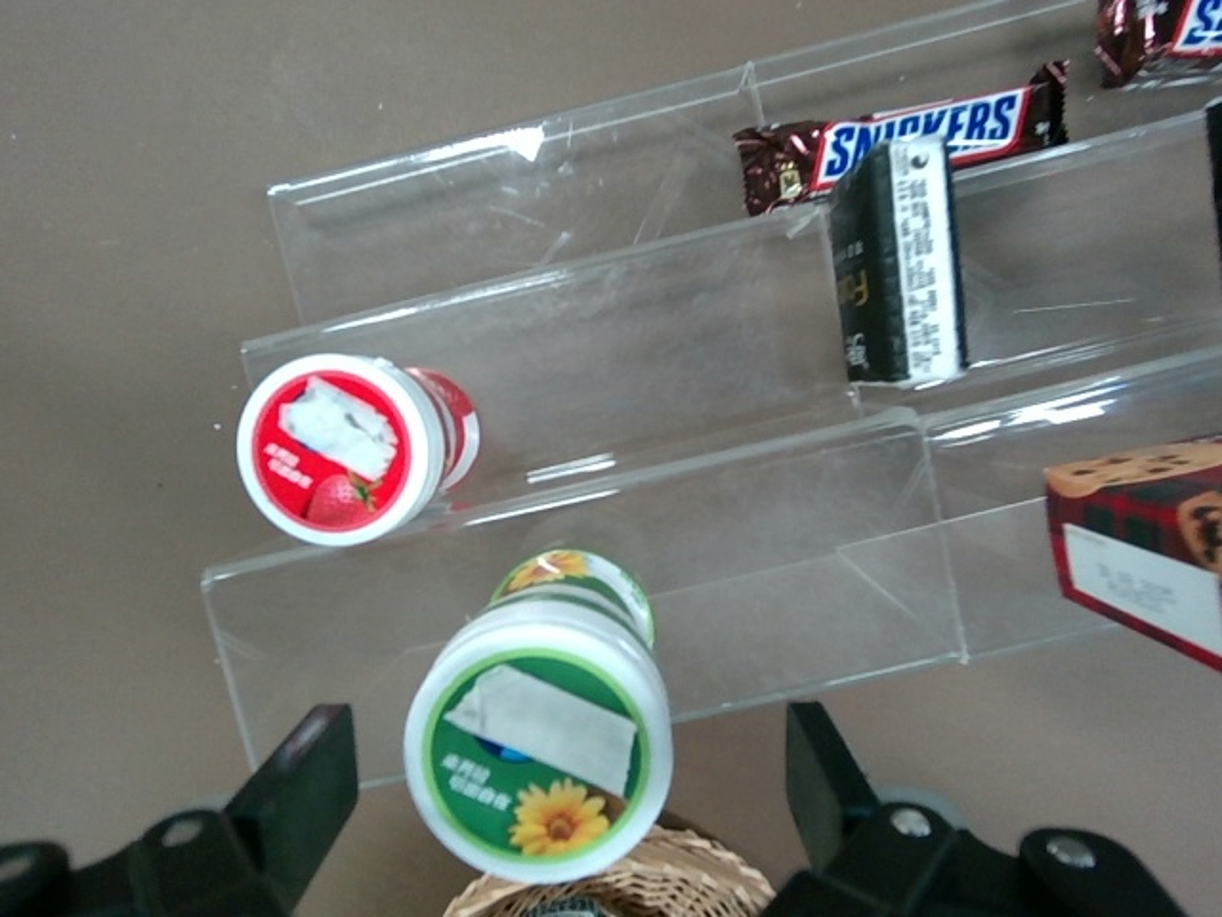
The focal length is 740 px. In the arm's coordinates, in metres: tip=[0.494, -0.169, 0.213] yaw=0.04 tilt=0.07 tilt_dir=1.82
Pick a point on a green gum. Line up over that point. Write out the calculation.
Green gum: pixel (541, 730)
Going straight down, the gripper lands at: (573, 712)
Offset right in the picture ≈ -0.005 m
Offset up in the picture ≈ 0.001 m
Picture right, in the arm's axes = (cos(yaw), sin(yaw)) = (cos(0.04), sin(0.04)) = (0.999, 0.040)
Picture up, in the arm's axes = (-sin(yaw), cos(yaw)) = (-0.040, 0.999)
Move = offset right × picture right + offset up × picture up = -0.005 × (0.999, 0.040) + 0.001 × (-0.040, 0.999) = (-0.005, 0.001) m
Goal = tip + move = (0.494, -0.169) + (-0.005, 0.001) = (0.489, -0.168) m
Distance to move = √((-0.005)² + 0.001²) = 0.005 m
Already lined up (within 0.02 m)? 0.005 < 0.02, so yes
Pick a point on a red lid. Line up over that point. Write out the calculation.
Red lid: pixel (331, 447)
Going straight down, the gripper lands at: (573, 712)
Offset right in the picture ≈ -0.070 m
Offset up in the picture ≈ 0.055 m
Picture right, in the arm's axes = (cos(yaw), sin(yaw)) = (cos(0.04), sin(0.04)) = (0.999, 0.040)
Picture up, in the arm's axes = (-sin(yaw), cos(yaw)) = (-0.040, 0.999)
Move = offset right × picture right + offset up × picture up = -0.070 × (0.999, 0.040) + 0.055 × (-0.040, 0.999) = (-0.072, 0.052) m
Goal = tip + move = (0.494, -0.169) + (-0.072, 0.052) = (0.422, -0.117) m
Distance to move = √((-0.072)² + 0.052²) = 0.089 m
Already lined up (within 0.02 m)? 0.089 ≥ 0.02, so no
